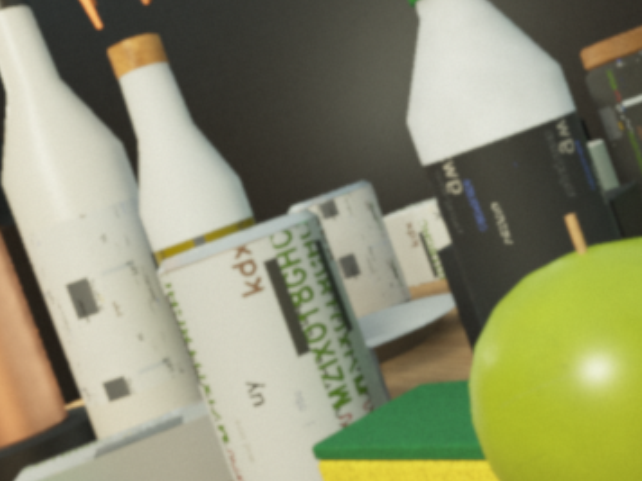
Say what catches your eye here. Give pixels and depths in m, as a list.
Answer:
- bottle (83,231): 0.605 m
- can (273,350): 0.411 m

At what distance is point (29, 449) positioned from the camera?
619 mm

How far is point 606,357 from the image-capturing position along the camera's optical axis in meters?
0.229

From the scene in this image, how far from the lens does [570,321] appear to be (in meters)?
0.237

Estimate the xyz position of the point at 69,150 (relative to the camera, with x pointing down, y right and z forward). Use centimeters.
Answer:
(-5.3, -14.8, 60.6)

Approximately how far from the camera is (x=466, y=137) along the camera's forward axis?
38.3 centimetres

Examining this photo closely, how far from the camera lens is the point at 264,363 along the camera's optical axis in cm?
41.2

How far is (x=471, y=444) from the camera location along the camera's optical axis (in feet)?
1.057

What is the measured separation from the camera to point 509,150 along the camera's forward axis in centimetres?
37.9

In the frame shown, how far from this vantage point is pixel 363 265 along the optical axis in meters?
0.835
